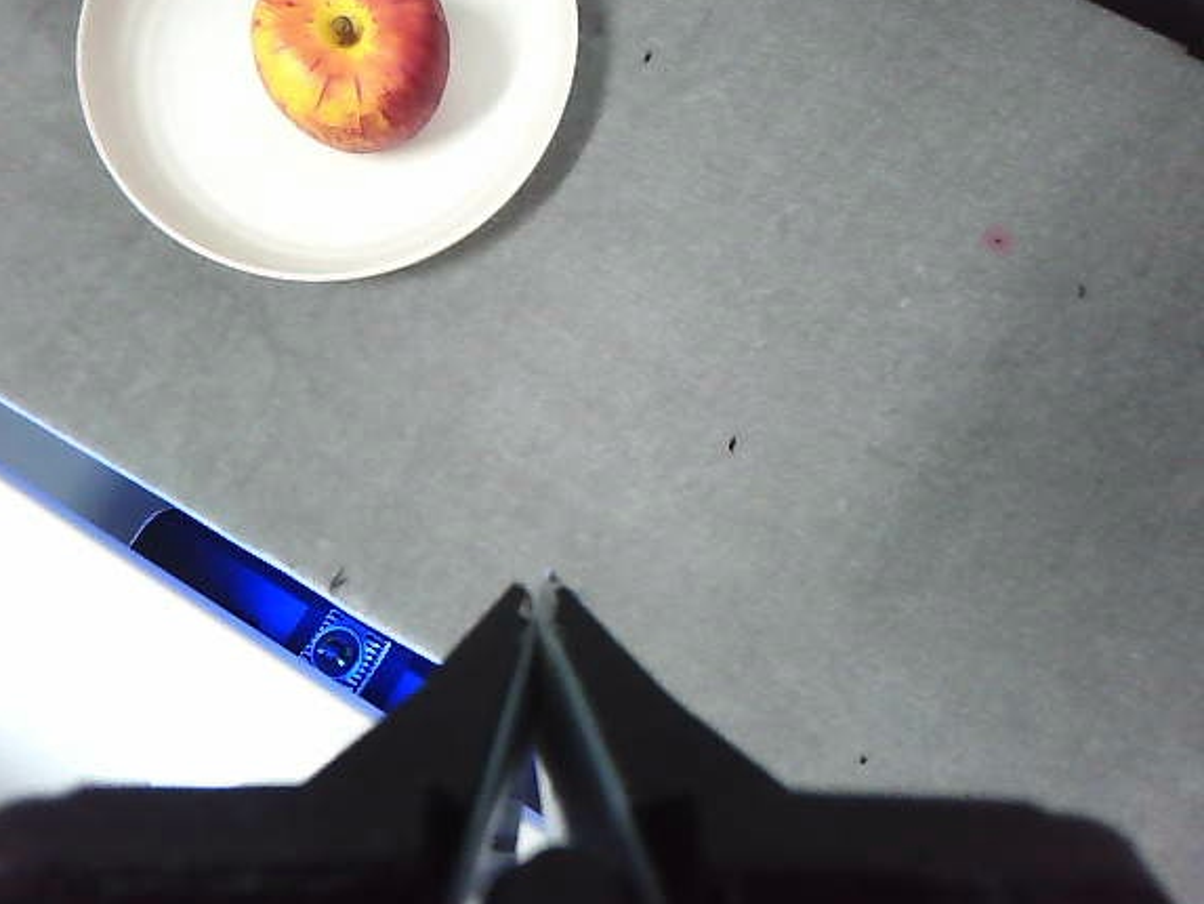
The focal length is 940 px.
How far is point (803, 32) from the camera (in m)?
0.39
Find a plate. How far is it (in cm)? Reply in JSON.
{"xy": [198, 150], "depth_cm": 39.2}
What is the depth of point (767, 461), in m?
0.37
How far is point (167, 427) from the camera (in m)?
0.38
